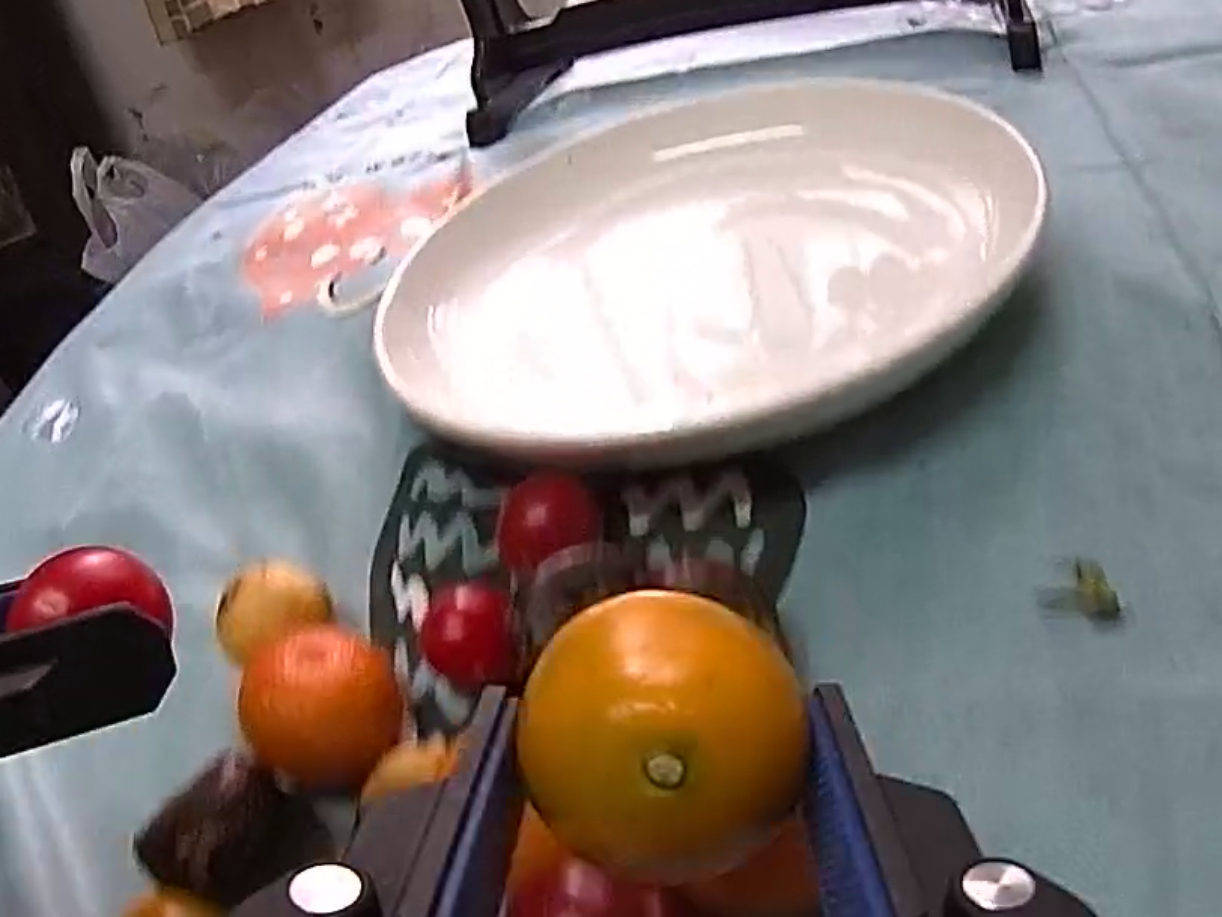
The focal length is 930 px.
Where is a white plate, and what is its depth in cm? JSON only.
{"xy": [720, 273], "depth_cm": 35.2}
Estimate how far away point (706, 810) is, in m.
0.094
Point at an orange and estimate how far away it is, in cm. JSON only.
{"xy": [661, 729], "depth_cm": 9.5}
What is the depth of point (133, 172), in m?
1.130
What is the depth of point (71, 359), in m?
0.492
